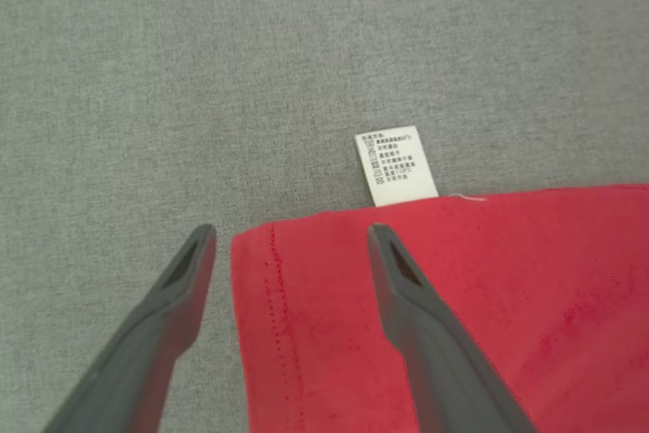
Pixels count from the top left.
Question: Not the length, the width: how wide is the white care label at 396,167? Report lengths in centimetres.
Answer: Probably around 2.3 cm.

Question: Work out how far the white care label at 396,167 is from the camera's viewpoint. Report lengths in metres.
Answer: That's 0.139 m.

